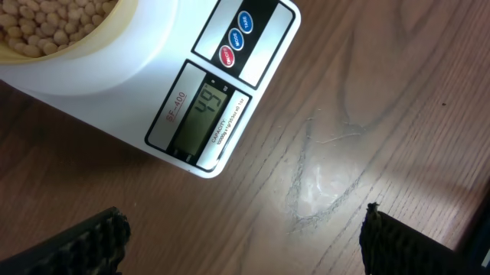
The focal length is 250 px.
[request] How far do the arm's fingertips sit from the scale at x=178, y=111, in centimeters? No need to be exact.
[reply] approx. 11 centimeters
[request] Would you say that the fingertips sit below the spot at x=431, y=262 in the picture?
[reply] no
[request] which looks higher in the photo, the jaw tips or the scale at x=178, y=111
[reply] the scale at x=178, y=111
